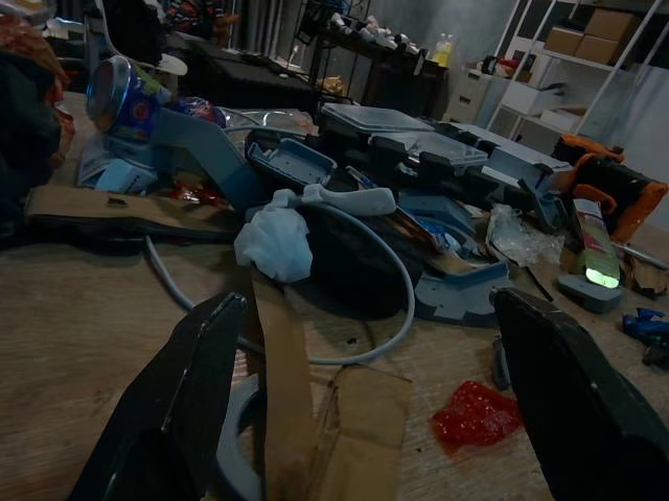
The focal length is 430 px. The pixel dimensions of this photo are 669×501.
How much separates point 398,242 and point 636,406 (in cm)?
22.2

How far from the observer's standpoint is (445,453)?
192 millimetres

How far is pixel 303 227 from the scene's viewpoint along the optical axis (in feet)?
0.85

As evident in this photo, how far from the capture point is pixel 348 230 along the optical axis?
0.27 m

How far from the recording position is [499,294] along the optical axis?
107mm

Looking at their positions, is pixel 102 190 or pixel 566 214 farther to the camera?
pixel 566 214

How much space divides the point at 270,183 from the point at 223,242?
0.177 feet

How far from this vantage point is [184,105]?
0.36 meters

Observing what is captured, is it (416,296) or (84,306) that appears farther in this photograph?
(416,296)

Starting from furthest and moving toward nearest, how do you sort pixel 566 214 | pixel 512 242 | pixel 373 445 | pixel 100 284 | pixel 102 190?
pixel 566 214
pixel 512 242
pixel 102 190
pixel 100 284
pixel 373 445

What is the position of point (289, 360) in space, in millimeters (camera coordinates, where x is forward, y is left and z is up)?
(200, 24, -53)

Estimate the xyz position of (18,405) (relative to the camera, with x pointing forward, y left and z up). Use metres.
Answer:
(0.160, 0.121, -0.060)

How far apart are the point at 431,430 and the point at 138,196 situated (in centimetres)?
23.8

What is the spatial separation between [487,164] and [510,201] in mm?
124

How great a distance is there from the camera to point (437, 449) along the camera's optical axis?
0.19 m

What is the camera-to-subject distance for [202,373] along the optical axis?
80mm

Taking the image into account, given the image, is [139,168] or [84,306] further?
[139,168]

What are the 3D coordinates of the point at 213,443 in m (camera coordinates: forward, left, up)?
(0.083, 0.025, -0.038)

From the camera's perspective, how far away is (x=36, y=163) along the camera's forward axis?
0.883 ft

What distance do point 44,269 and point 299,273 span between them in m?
0.14

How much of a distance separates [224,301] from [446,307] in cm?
21.9

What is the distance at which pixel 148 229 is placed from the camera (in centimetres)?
27.0

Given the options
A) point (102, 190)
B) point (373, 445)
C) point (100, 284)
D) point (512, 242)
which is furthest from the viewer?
point (512, 242)
